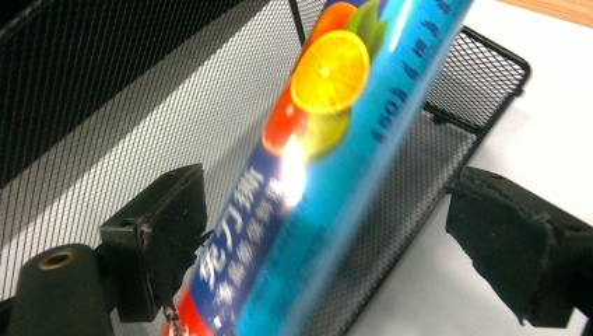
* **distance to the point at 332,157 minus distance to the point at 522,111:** -4.4 in.
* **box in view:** Yes.
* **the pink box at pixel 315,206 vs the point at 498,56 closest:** Can't see any pink box.
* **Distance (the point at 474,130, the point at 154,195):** 8.5 in.
